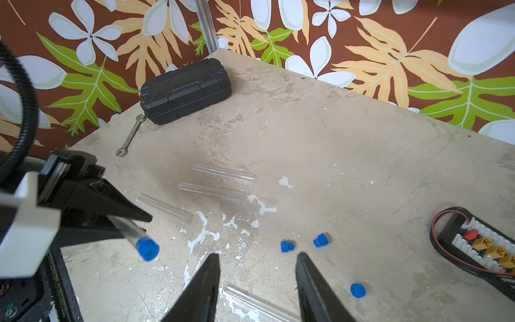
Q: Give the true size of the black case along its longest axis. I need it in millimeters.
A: 241 millimetres.
